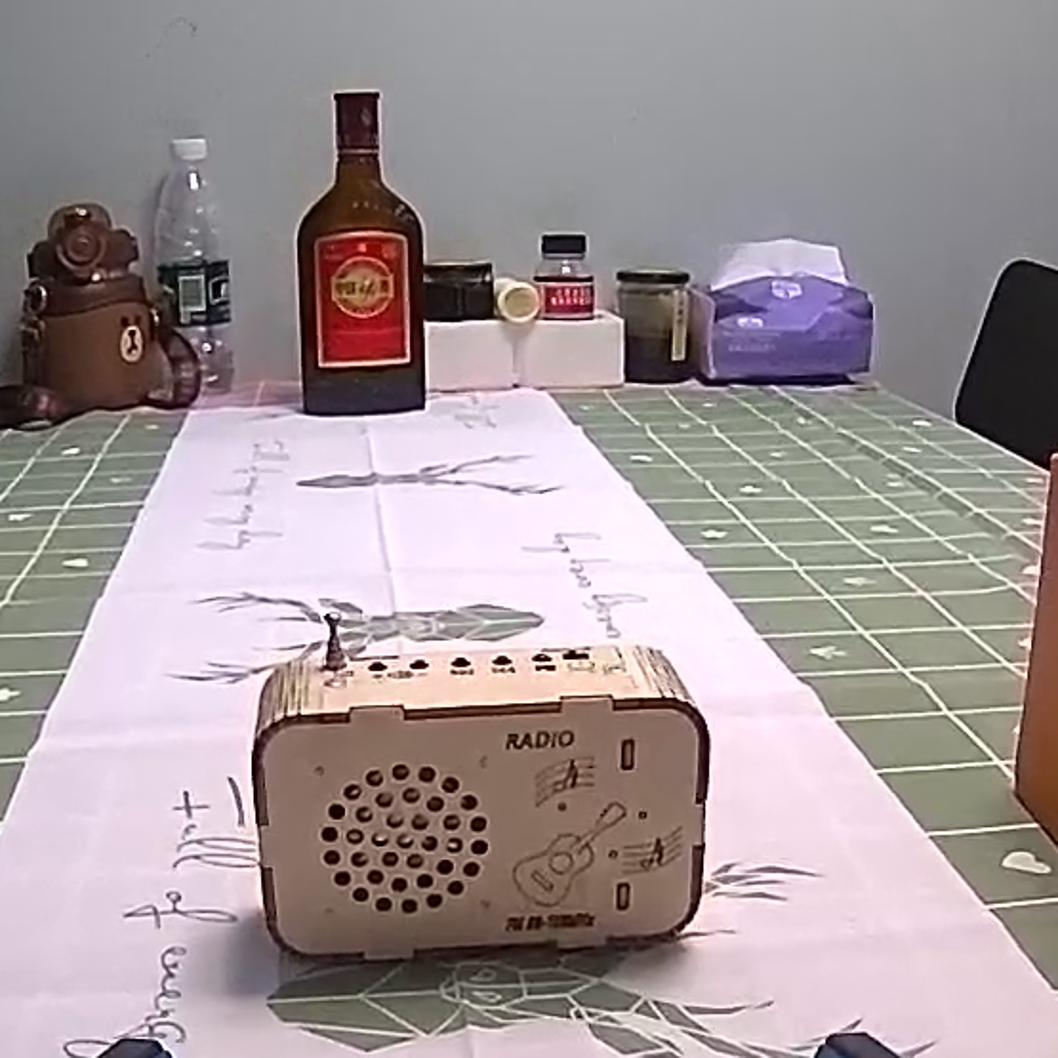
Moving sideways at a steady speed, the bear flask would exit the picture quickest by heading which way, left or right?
left
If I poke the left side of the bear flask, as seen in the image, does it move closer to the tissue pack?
yes
